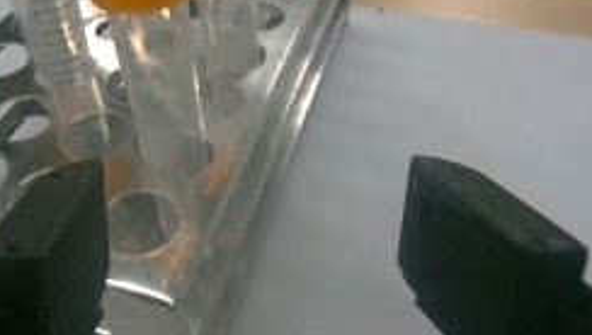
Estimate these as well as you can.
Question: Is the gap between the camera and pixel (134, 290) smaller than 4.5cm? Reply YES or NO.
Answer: NO

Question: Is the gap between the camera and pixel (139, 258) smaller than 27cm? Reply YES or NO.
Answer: YES

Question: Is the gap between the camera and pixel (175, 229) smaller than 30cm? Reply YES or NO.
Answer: YES

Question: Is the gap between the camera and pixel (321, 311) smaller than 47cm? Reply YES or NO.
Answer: YES

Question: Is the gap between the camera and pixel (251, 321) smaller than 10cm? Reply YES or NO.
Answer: NO

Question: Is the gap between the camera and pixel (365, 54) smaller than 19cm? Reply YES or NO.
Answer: NO

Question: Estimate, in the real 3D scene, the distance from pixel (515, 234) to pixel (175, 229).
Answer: 6.9cm

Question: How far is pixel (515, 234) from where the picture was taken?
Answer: 7.7cm

